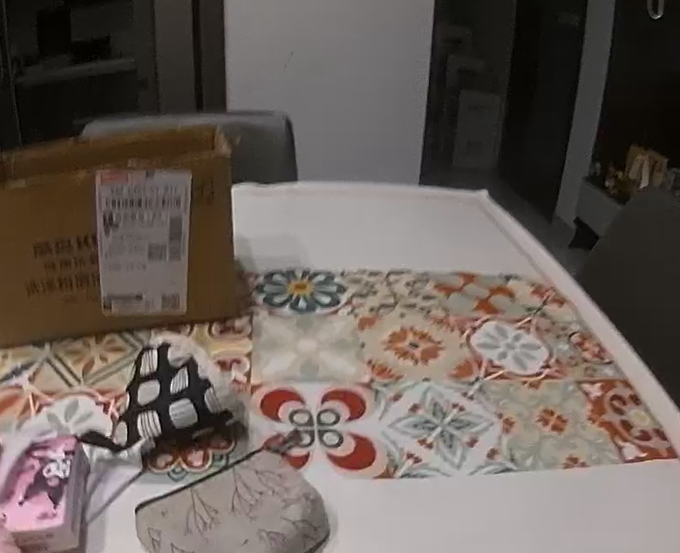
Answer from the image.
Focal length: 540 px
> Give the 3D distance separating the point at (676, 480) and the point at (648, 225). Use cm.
~36.2 cm
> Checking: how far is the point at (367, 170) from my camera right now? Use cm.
~164.5 cm
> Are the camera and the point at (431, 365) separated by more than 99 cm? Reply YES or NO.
NO
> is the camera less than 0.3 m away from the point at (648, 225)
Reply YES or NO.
NO
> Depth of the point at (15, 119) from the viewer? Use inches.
~59.1 in
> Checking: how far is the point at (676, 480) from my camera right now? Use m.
~0.324 m
